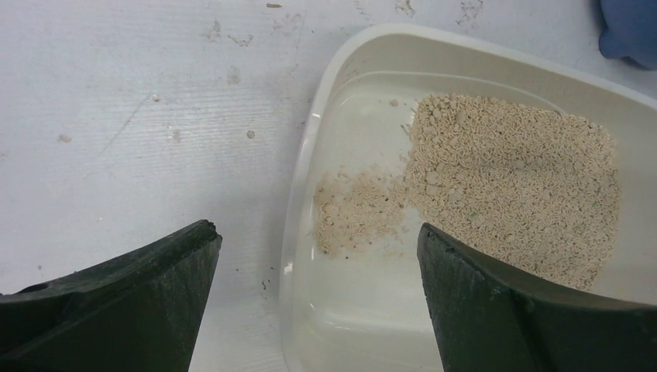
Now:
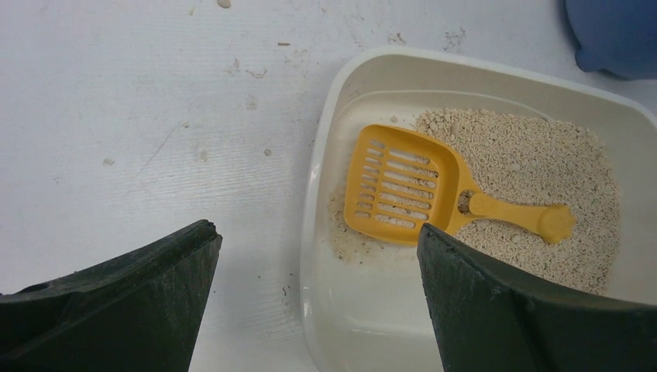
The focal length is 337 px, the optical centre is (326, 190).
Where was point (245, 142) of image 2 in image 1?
[225, 121]
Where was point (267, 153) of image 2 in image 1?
[250, 135]
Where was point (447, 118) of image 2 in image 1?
[452, 105]
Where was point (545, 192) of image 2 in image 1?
[547, 192]
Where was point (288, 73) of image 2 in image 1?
[277, 41]
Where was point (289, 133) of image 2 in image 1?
[275, 113]
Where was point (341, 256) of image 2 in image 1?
[326, 251]
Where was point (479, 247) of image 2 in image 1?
[471, 245]
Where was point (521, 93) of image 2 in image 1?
[537, 84]
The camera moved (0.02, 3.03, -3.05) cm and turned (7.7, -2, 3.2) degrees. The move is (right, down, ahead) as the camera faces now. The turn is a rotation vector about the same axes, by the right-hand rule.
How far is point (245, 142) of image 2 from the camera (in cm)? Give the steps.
Match in image 1: (225, 121)
Lens distortion: small
Corrected for the turn = (225, 121) rotated by (-7.7, 2, -3.2) degrees = (237, 173)
Disparity in y = 173 - 142 = 31 px
Pixels from centre = 173 - 190 = -17 px
Depth = (focal length * move down - pixels from centre * move ahead) / disparity = (337 * 3.03 - (-17) * (-3.05)) / 31 = (1021.11 - 51.85) / 31 = 969.26 / 31 = 31.3 cm
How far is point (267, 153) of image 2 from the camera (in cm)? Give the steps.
Match in image 1: (250, 135)
Lens distortion: small
Corrected for the turn = (250, 135) rotated by (-7.7, 2, -3.2) degrees = (261, 185)
Disparity in y = 185 - 153 = 32 px
Pixels from centre = 185 - 190 = -5 px
Depth = (focal length * move down - pixels from centre * move ahead) / disparity = (337 * 3.03 - (-5) * (-3.05)) / 32 = (1021.11 - 15.25) / 32 = 1005.86 / 32 = 31.4 cm
